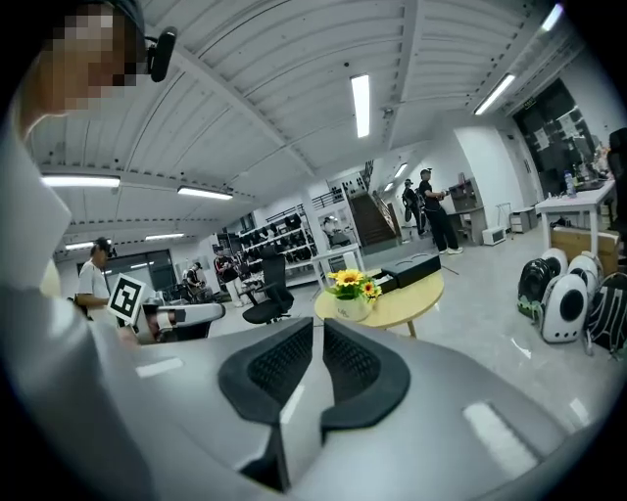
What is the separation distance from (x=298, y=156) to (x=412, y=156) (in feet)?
12.54

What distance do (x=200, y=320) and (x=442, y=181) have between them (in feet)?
15.79

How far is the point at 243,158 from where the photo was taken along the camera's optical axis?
7.902 feet

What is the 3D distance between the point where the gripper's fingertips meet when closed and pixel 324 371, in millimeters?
1416

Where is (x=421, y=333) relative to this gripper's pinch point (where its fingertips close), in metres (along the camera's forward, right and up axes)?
(0.932, 0.949, -0.719)

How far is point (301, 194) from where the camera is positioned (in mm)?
3978

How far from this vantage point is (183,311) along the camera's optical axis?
154mm

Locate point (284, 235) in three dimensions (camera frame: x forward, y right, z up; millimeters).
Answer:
(3592, -769, 280)

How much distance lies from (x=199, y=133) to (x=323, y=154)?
2611mm

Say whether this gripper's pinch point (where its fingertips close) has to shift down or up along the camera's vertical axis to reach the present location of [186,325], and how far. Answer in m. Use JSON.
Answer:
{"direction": "down", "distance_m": 0.056}

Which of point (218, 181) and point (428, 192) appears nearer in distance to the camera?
point (428, 192)

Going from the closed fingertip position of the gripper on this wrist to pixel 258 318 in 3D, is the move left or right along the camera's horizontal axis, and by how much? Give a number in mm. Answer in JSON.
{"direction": "left", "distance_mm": 592}

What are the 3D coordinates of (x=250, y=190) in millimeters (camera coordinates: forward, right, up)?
(3792, -1828, 1577)

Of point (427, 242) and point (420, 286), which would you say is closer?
point (420, 286)

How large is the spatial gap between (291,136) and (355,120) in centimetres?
123.2

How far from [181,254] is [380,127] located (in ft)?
24.88

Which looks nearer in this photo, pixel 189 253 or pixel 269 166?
pixel 269 166

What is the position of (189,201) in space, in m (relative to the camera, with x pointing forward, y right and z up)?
(2.941, -3.141, 1.137)

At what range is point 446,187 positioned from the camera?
9.546ft

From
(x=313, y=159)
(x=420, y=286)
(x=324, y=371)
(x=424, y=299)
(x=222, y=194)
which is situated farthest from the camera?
(x=313, y=159)

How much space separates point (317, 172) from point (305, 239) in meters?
1.90

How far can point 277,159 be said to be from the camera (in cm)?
283.2

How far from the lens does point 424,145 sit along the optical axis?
3.08 meters

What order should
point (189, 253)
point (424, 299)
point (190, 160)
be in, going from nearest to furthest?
point (424, 299) < point (190, 160) < point (189, 253)

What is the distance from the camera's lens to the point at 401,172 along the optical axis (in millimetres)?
4580

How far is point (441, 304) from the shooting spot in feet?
4.12

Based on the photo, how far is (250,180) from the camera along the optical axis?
329.6 centimetres
